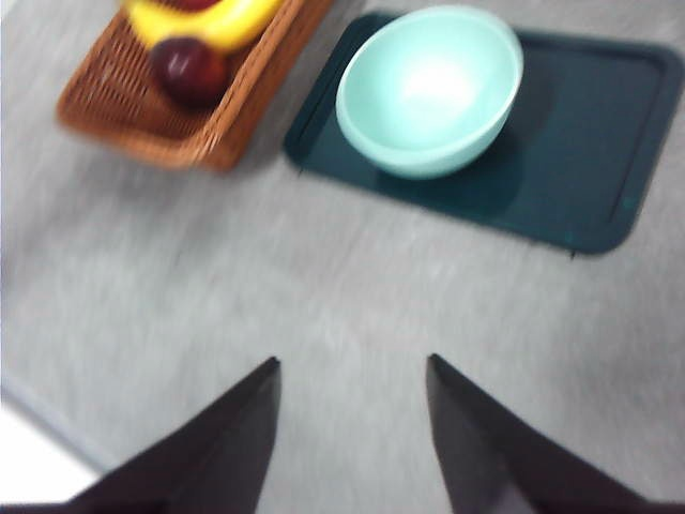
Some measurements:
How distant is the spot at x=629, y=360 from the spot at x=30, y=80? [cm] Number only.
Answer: 67.5
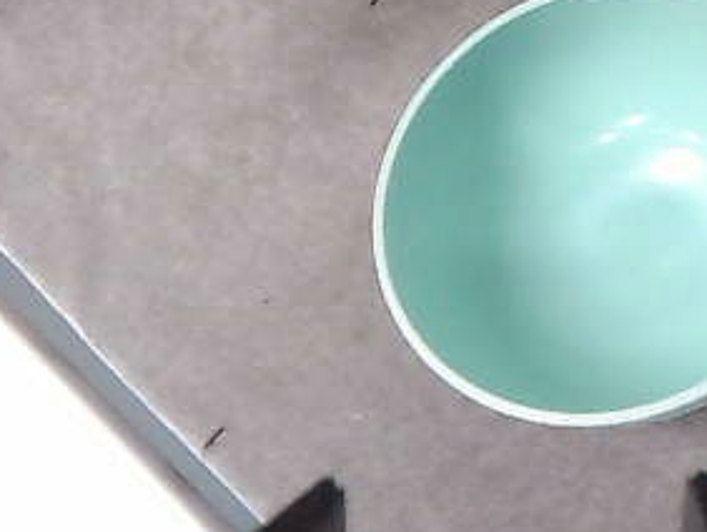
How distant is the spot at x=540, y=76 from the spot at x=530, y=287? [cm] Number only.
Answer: 6.1
